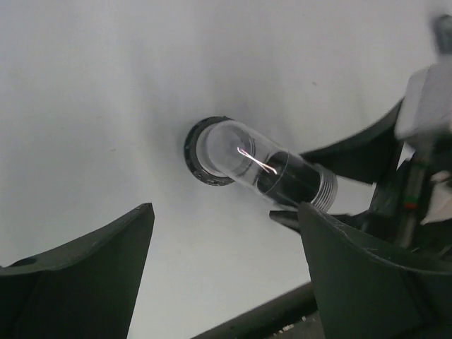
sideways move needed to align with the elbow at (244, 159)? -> 15 millimeters to the right, approximately.
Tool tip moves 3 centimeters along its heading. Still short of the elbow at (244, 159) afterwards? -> yep
